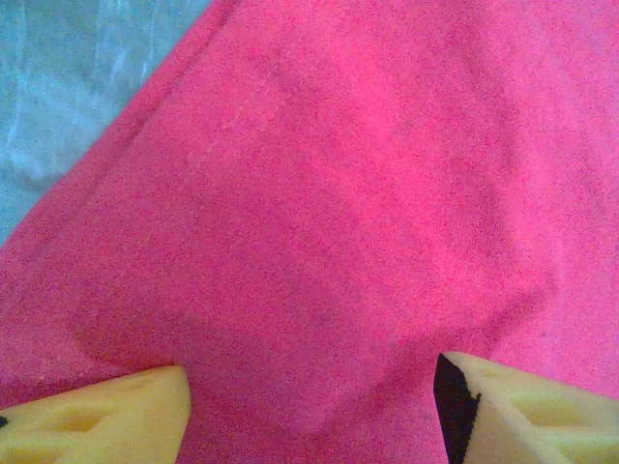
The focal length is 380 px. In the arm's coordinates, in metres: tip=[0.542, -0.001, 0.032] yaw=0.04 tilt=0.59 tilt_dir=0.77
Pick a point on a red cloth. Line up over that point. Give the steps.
Red cloth: pixel (342, 192)
Spot straight below the gripper: (287, 354)
Gap right in the picture ≈ 0.018 m
Gap up in the picture ≈ 0.044 m
Picture right, in the arm's axes = (cos(yaw), sin(yaw)) = (cos(0.04), sin(0.04)) = (0.999, 0.040)
Picture up, in the arm's axes = (-sin(yaw), cos(yaw)) = (-0.040, 0.999)
Move = gap right * picture right + gap up * picture up = 0.018 * (0.999, 0.040) + 0.044 * (-0.040, 0.999) = (0.016, 0.045) m
New position = tip + move = (0.542, -0.001) + (0.016, 0.045) = (0.558, 0.044) m
Distance to move = sqrt(0.016^2 + 0.045^2) = 0.048 m
Lined up before the move (within 0.02 m)? 0.048 >= 0.02, so no
